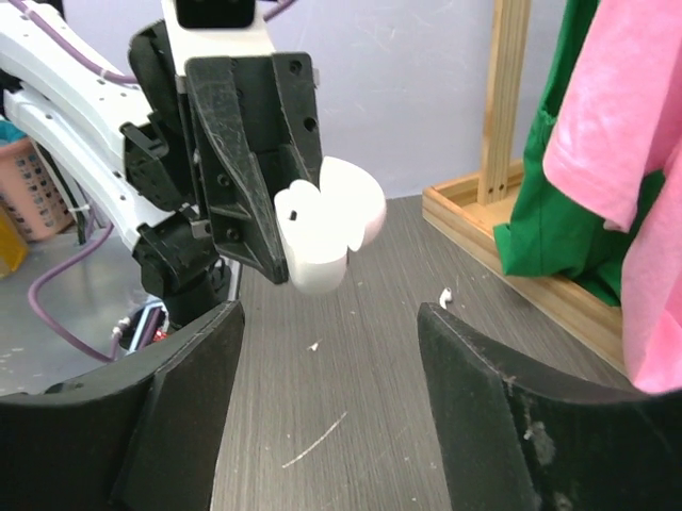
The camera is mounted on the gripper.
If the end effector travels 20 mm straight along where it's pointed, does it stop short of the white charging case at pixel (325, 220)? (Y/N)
Y

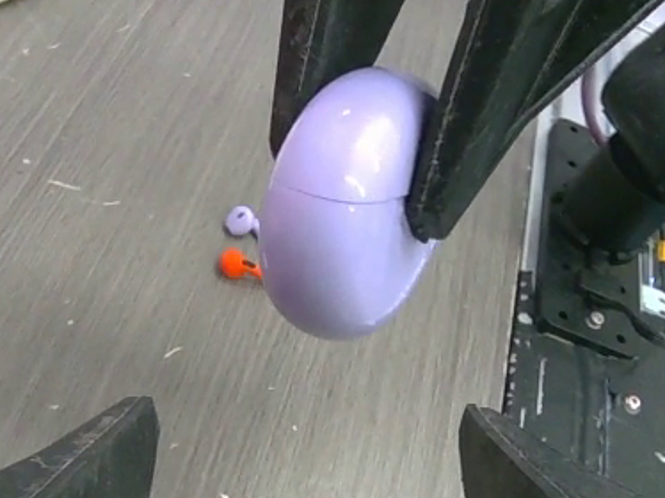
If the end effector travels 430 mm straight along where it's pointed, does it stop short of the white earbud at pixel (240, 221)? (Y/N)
N

